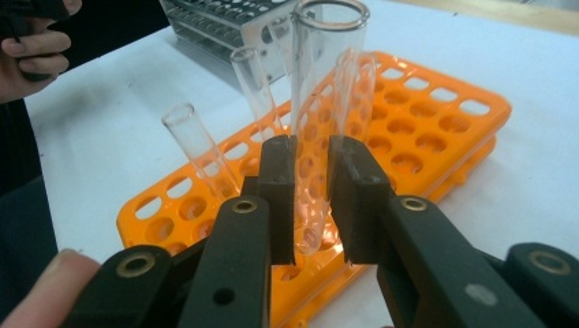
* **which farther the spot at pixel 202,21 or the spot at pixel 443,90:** the spot at pixel 202,21
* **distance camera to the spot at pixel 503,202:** 7.7 inches
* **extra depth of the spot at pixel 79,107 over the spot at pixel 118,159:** 3.5 inches
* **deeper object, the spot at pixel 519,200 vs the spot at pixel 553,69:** the spot at pixel 553,69
